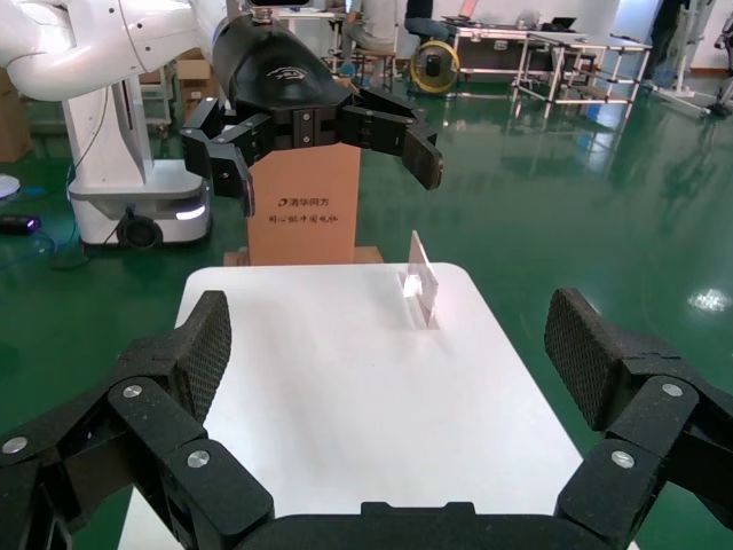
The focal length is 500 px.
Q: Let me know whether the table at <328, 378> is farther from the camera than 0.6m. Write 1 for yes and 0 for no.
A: 1
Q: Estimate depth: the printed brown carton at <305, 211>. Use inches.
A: Approximately 64.6in
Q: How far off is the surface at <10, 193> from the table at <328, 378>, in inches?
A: Approximately 85.7in
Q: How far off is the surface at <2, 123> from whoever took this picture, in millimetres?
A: Approximately 2463mm
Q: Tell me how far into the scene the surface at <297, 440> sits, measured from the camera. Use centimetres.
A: Approximately 66.7cm
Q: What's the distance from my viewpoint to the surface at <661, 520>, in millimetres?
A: Approximately 1157mm
